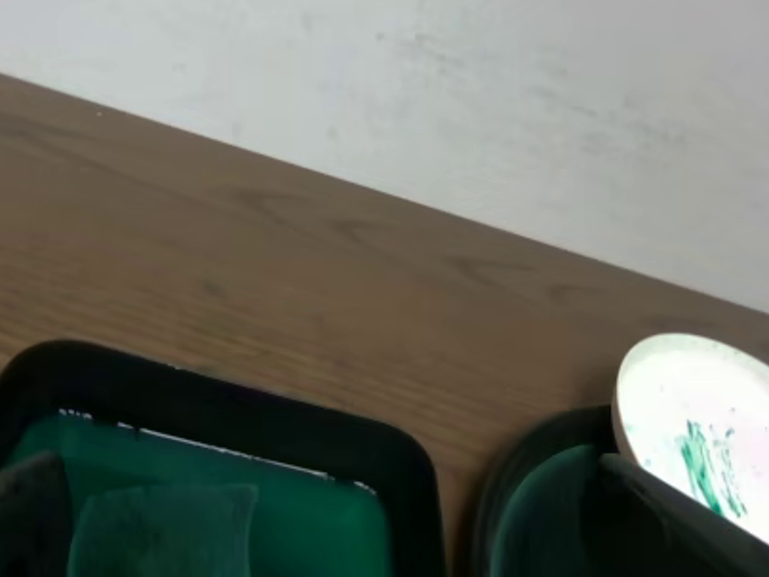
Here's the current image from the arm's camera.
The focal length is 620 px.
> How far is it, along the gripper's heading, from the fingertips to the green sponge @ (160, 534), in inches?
Only counting the approach direction, the green sponge @ (160, 534) is forward of the fingertip plane by 3.4 in.
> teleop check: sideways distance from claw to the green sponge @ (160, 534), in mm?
Compared with the fingertips, the green sponge @ (160, 534) sits off to the side by 60 mm left.
